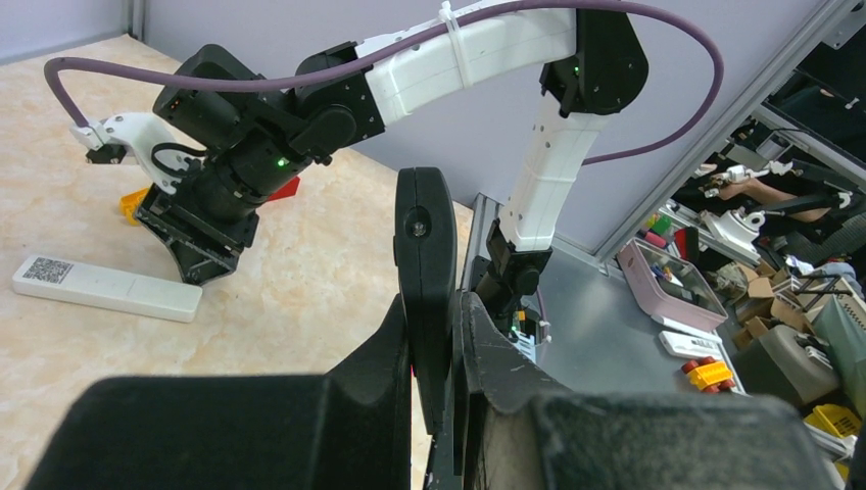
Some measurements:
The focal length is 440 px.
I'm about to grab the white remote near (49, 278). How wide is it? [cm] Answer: about 3.8 cm
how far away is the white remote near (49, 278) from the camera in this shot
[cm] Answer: about 40.0 cm
